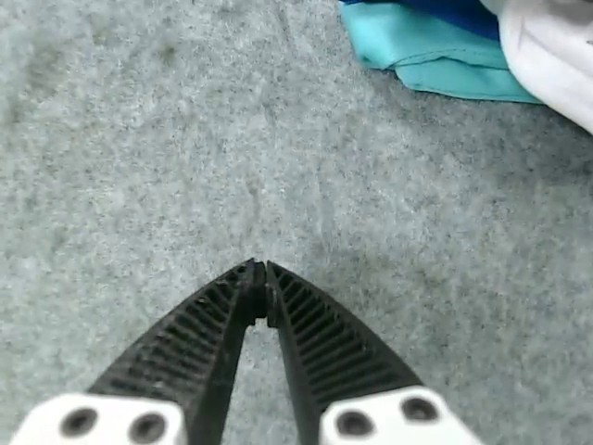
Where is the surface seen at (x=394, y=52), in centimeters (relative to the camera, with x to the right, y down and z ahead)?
(3.5, -5.6, 14.4)

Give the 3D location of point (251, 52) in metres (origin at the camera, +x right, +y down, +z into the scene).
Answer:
(-0.016, -0.066, 0.170)

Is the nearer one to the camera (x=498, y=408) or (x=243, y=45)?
(x=498, y=408)

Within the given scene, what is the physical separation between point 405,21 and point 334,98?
36mm

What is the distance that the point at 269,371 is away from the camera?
0.14 metres

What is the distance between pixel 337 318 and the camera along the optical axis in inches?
4.18

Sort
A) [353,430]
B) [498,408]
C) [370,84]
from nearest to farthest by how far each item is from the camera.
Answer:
[353,430], [498,408], [370,84]

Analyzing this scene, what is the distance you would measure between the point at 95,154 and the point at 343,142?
0.10m

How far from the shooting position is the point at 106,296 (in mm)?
153

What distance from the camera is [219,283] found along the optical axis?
0.12 meters

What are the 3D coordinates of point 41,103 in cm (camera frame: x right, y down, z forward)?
(-10.0, -4.5, 16.9)

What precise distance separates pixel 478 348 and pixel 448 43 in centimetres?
10.3

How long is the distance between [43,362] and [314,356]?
0.359 feet

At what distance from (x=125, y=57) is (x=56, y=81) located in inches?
1.15

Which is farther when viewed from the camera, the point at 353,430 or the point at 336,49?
the point at 336,49

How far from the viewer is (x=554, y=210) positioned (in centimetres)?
15.2

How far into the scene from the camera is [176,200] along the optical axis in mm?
159

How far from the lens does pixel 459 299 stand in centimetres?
14.7

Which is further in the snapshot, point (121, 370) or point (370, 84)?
point (370, 84)

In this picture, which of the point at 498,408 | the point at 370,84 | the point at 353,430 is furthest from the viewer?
the point at 370,84

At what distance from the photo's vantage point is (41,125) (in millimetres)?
167

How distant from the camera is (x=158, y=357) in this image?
3.62 inches

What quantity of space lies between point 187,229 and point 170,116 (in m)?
0.05
